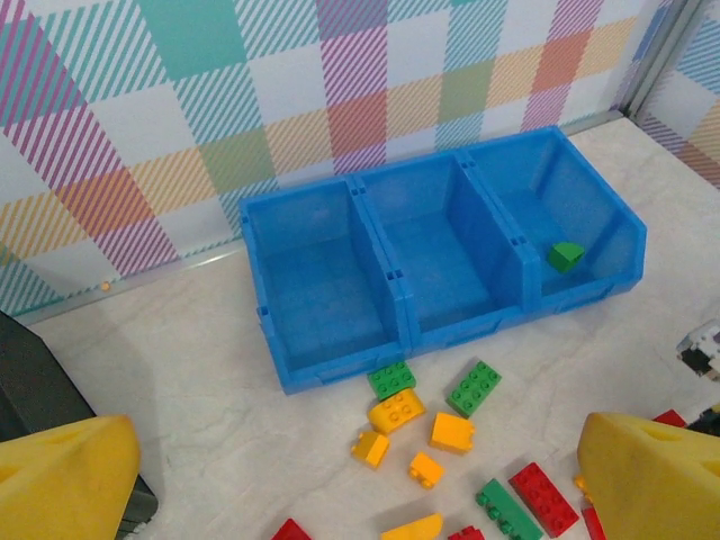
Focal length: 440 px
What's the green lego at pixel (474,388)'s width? ~31 millimeters
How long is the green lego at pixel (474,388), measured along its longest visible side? ~67 millimeters
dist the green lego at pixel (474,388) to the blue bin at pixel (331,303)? ~214 millimeters
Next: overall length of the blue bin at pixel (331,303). ~245 millimeters
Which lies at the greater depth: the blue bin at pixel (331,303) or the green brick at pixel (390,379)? the blue bin
